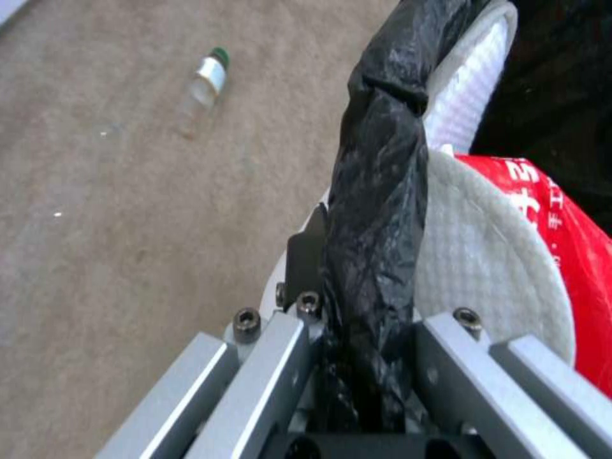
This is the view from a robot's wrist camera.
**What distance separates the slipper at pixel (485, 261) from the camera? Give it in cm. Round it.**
11

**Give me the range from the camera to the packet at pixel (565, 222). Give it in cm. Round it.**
12

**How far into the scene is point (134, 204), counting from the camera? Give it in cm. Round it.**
51

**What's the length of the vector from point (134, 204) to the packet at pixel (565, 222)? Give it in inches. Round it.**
21

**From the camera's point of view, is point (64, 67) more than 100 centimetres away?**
No.

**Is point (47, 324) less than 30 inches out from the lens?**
Yes.

